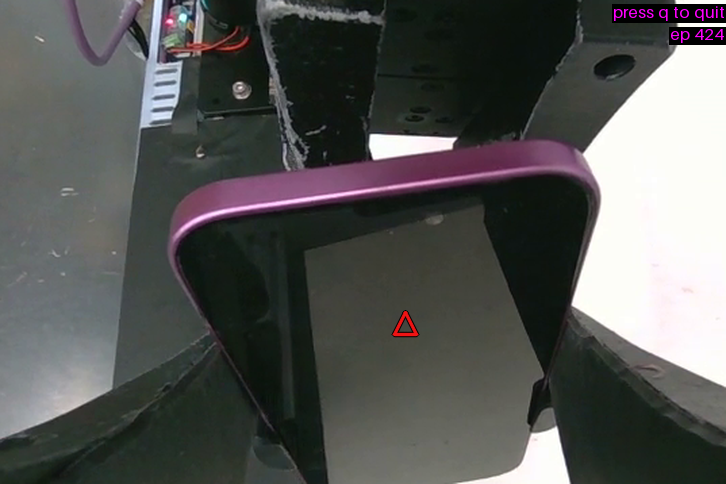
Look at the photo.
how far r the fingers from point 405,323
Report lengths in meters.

~0.040 m

